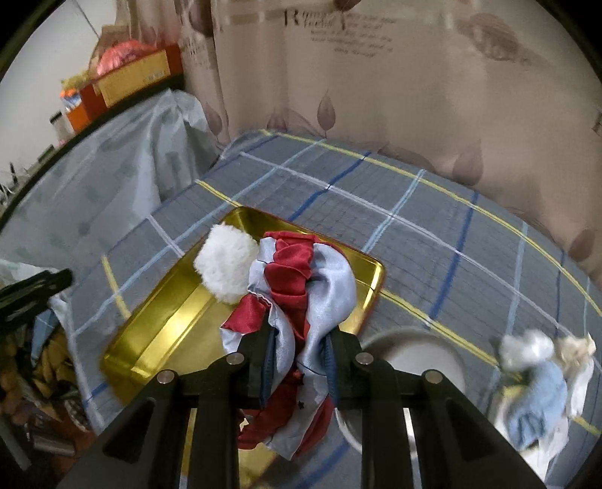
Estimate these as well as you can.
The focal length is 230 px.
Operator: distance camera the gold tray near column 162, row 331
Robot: about 205 mm
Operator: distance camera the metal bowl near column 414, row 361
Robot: about 142 mm
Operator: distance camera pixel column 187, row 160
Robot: about 678 mm
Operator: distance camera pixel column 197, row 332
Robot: about 209 mm
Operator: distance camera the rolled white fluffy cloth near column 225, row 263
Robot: about 204 mm
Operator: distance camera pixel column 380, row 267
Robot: about 187 mm
